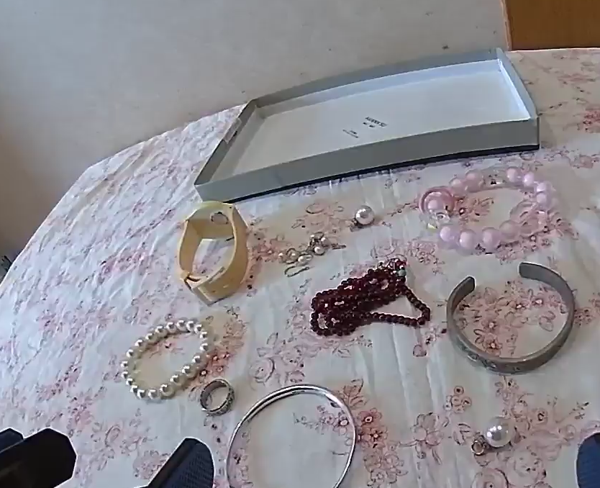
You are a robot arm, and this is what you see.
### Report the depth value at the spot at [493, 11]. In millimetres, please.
The distance between the lens and the spot at [493, 11] is 473 mm.

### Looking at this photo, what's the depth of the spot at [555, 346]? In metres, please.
The spot at [555, 346] has a depth from the camera of 0.179 m.

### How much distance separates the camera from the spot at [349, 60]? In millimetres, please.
Seen from the camera, the spot at [349, 60] lies at a depth of 570 mm.

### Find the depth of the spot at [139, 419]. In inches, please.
The z-distance from the camera to the spot at [139, 419] is 10.1 in.

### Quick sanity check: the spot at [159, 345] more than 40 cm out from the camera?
No

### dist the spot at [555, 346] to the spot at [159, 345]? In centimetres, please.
The straight-line distance between the spot at [555, 346] and the spot at [159, 345] is 25.4 cm.

